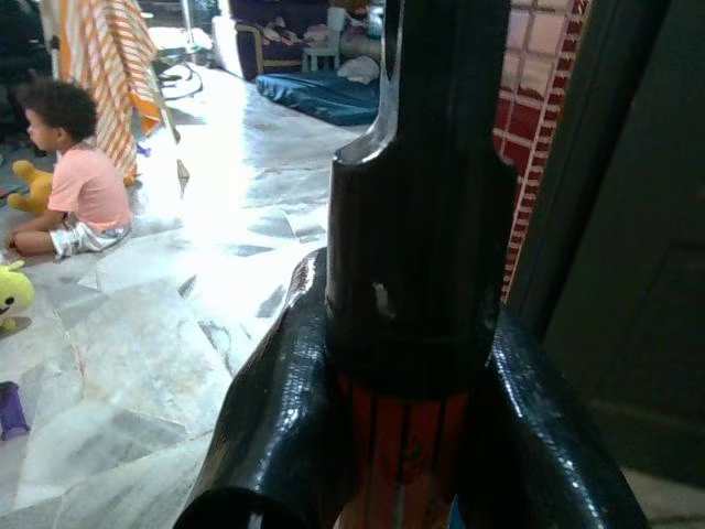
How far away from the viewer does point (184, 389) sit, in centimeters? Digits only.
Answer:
105.4
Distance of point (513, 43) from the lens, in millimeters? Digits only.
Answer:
560
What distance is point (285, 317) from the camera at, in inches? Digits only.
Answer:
2.7
